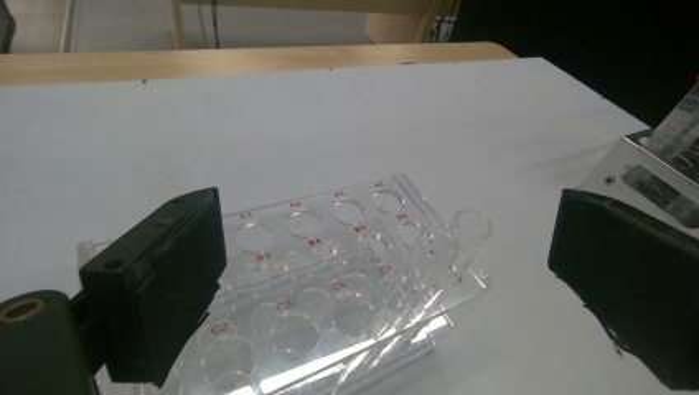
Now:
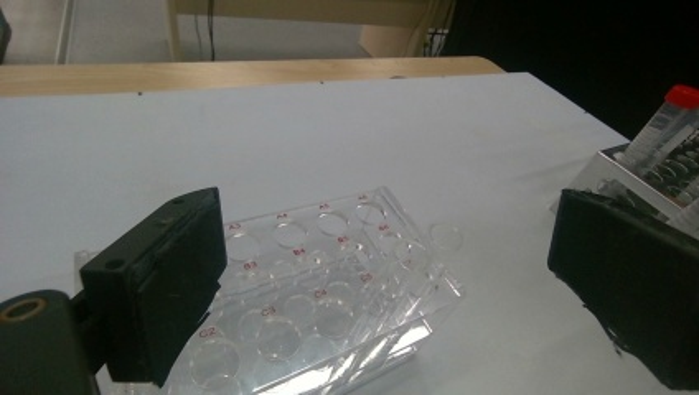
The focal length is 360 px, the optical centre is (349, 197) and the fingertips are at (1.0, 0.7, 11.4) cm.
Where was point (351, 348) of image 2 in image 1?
[370, 344]
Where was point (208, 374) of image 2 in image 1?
[220, 371]
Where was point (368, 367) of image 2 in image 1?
[385, 362]
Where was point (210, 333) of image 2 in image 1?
[222, 328]
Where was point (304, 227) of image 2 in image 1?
[318, 216]
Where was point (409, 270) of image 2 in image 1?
[435, 260]
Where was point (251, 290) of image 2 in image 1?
[264, 282]
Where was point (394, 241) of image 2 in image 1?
[415, 230]
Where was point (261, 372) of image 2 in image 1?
[276, 369]
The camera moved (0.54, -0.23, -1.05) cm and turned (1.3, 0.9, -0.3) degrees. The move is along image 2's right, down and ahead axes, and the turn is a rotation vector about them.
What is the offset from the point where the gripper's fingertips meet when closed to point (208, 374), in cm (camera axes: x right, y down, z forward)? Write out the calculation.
Match in image 1: (220, 371)
Lens distortion: small
Without the rotation = (220, 371) rotated by (-1.3, -0.9, 0.3) degrees = (211, 382)
Disparity in y = 382 - 374 = 8 px, too small to triangulate
Depth: about 12.8 cm
Right of the camera = (x - centre x) * depth / focal length = (208 - 349) * 12.8 / 360 = -5.0 cm
Down from the camera = (y - centre y) * depth / focal length = (374 - 197) * 12.8 / 360 = 6.3 cm
Offset = (right, down, depth) - fingertips = (-5.0, 6.3, 12.8) - (1.0, 0.7, 11.4) = (-6.0, 5.6, 1.4) cm
Between the fingers? no
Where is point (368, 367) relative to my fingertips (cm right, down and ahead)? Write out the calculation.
Match in image 1: (385, 362)
Lens distortion: small
Without the rotation = (385, 362) rotated by (-1.3, -0.9, 0.3) degrees = (379, 372)
Disparity in x = 379 - 368 = 11 px
Pixels from centre = 379 - 349 = 30 px
Depth = (focal length * move right - pixels from centre * move ahead) / disparity = (360 * 0.54 - 30 * (-1.05)) / 11 = (194.4 - (-31.5)) / 11 = 225.9 / 11 = 20.5 cm
Right of the camera = (x - centre x) * depth / focal length = (368 - 349) * 20.5 / 360 = 1.1 cm
Down from the camera = (y - centre y) * depth / focal length = (367 - 197) * 20.5 / 360 = 9.7 cm
Offset = (right, down, depth) - fingertips = (1.1, 9.7, 20.5) - (1.0, 0.7, 11.4) = (0.1, 9.0, 9.1) cm
Between the fingers? no
